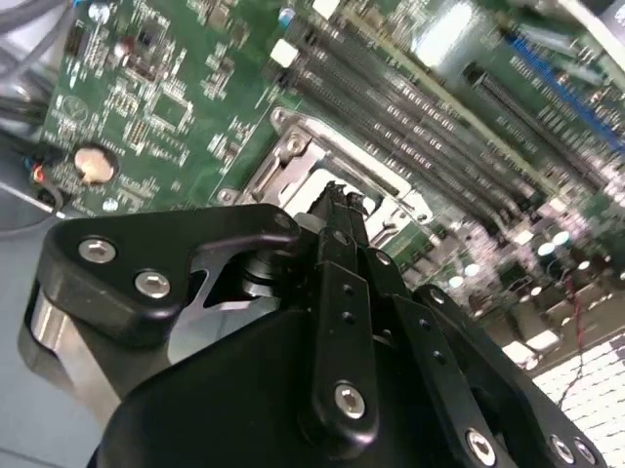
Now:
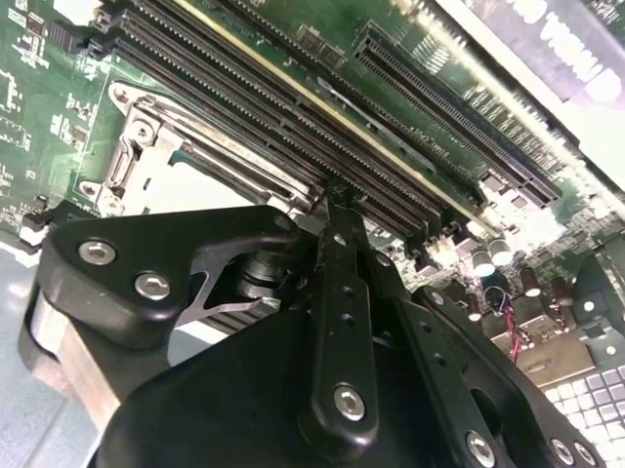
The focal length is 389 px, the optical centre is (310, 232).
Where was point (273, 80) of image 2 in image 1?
[405, 104]
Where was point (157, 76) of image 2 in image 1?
[315, 102]
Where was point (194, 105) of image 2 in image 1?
[339, 125]
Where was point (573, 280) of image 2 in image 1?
[608, 258]
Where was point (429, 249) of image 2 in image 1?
[508, 232]
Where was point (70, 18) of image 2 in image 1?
[281, 60]
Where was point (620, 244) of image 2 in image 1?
out of view
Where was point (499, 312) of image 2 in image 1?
[560, 282]
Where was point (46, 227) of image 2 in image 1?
hidden
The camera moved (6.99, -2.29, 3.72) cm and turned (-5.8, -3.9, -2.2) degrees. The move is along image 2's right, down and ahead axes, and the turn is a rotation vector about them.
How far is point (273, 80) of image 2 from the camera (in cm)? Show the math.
Match in image 1: (405, 104)
Lens distortion: small
With the camera's turn undone = (405, 104) rotated by (5.8, 3.9, 2.2) degrees = (444, 60)
Shift in x = 444 - 273 = 171 px
Pixels from centre = 444 - 310 = 134 px
Depth = (focal length × move right - pixels from centre × move ahead) / shift = (389 × 6.99 - 134 × 3.72) / 171 = (2719.11 - 498.48) / 171 = 2220.63 / 171 = 13.0 cm
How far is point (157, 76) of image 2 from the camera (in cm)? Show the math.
Match in image 1: (315, 102)
Lens distortion: small
With the camera's turn undone = (315, 102) rotated by (5.8, 3.9, 2.2) degrees = (348, 57)
Shift in x = 348 - 157 = 191 px
Pixels from centre = 348 - 310 = 38 px
Depth = (focal length × move right - pixels from centre × move ahead) / shift = (389 × 6.99 - 38 × 3.72) / 191 = (2719.11 - 141.36) / 191 = 2577.75 / 191 = 13.5 cm
